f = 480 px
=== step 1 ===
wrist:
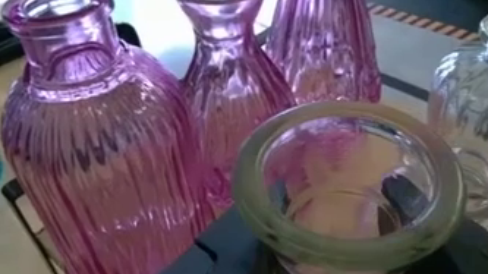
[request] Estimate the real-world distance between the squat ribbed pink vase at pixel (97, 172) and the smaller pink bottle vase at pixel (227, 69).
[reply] 6.6 centimeters
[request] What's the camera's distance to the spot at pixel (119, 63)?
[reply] 15.1 centimeters
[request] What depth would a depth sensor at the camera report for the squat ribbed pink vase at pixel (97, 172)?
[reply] 14.9 centimeters
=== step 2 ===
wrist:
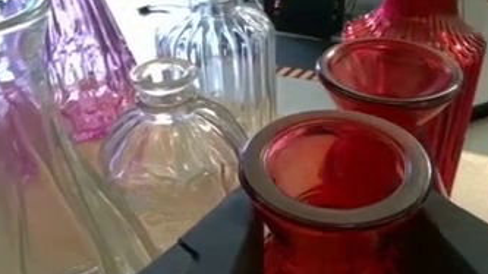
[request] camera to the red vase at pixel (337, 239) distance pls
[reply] 8.2 centimeters
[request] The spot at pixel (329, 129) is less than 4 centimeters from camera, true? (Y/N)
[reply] N
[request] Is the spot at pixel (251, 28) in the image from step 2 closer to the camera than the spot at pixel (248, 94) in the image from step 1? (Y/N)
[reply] N
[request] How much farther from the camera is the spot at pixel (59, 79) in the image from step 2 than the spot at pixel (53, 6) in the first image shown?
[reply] 14.3 centimeters
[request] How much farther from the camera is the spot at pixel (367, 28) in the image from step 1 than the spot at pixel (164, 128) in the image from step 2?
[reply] 4.2 centimeters
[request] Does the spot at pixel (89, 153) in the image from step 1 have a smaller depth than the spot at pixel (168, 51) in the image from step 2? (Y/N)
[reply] Y
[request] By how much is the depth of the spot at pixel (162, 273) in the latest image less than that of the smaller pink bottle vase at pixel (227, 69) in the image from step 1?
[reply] 12.2 centimeters
